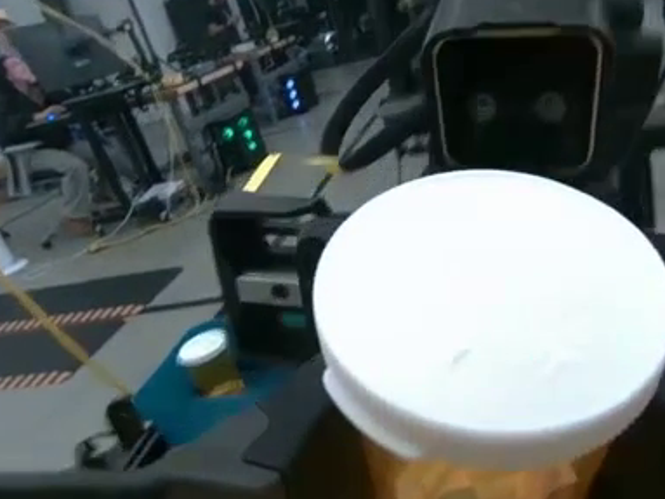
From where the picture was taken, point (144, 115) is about 4.397 m away.
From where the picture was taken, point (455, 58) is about 0.146 m away.
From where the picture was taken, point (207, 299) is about 2.938 m away.
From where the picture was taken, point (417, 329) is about 0.065 m away.
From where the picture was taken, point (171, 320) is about 2.857 m away.
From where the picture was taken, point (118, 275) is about 3.623 m away.
